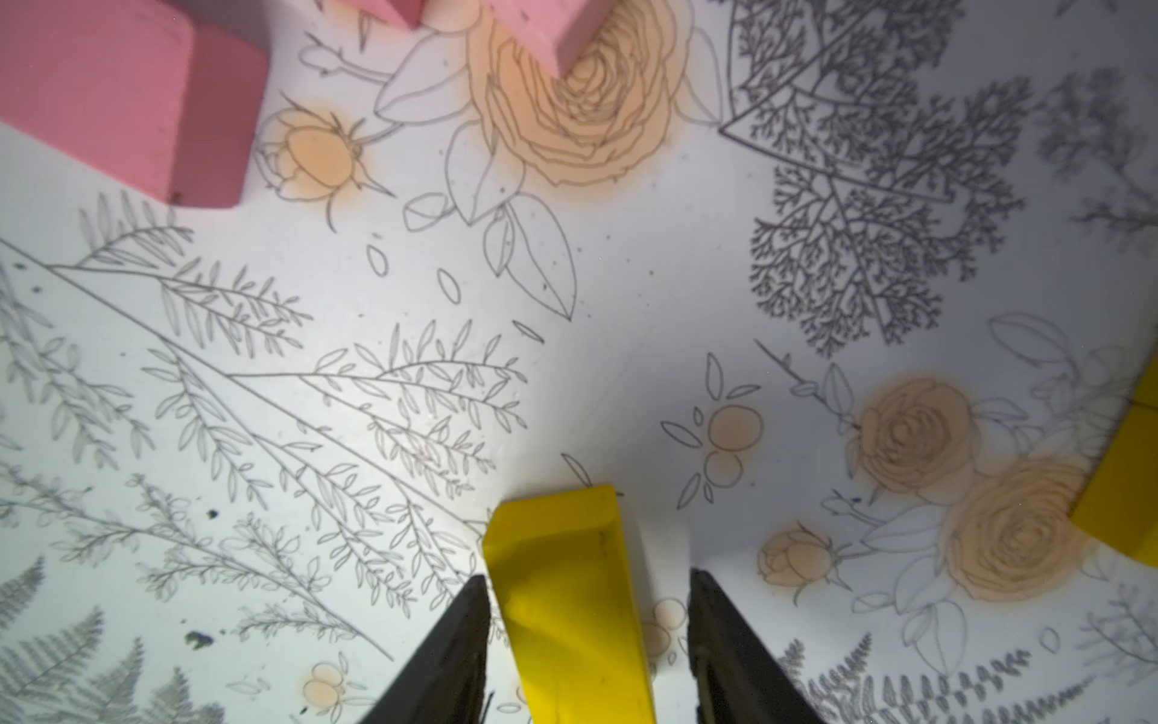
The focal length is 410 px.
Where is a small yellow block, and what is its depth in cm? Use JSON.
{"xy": [552, 544], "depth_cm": 8.5}
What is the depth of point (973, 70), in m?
0.079
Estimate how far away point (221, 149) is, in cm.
7.7
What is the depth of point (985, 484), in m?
0.101
